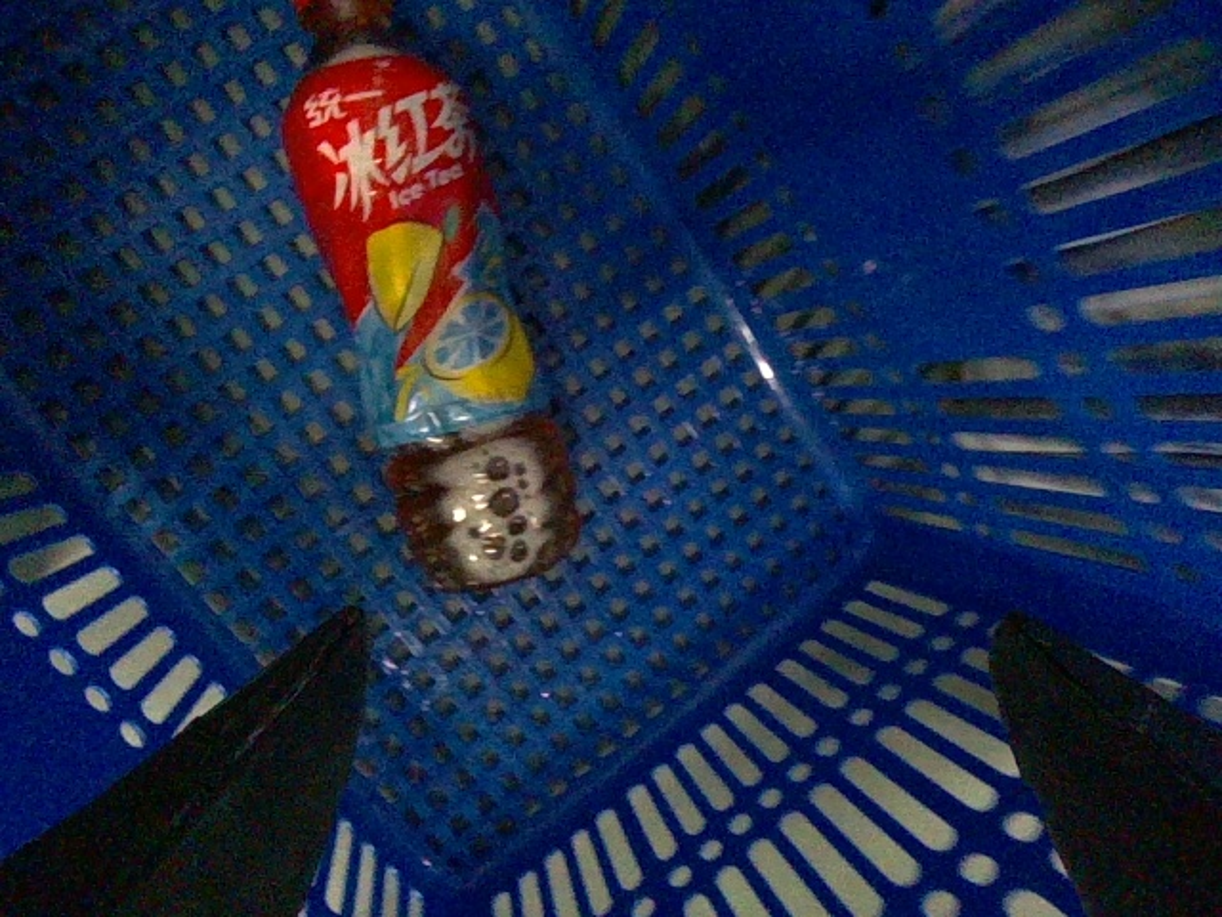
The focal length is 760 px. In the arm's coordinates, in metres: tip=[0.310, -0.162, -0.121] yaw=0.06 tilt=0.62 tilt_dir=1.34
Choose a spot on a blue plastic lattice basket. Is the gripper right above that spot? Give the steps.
Blue plastic lattice basket: at (1070, 285)
Where the gripper would land: (533, 561)
Error right in the picture ≈ 0.122 m
Error up in the picture ≈ 0.076 m
Picture right, in the arm's axes = (cos(yaw), sin(yaw)) = (cos(0.06), sin(0.06)) = (0.998, 0.060)
Picture up, in the arm's axes = (-sin(yaw), cos(yaw)) = (-0.060, 0.998)
Move = error right · picture right + error up · picture up = 0.122 · (0.998, 0.060) + 0.076 · (-0.060, 0.998) = (0.117, 0.083) m
Goal = tip + move = (0.310, -0.162) + (0.117, 0.083) = (0.427, -0.079) m
Distance to move = √(0.117² + 0.083²) = 0.143 m
Lined up (within 0.02 m)? 0.143 ≥ 0.02, so no
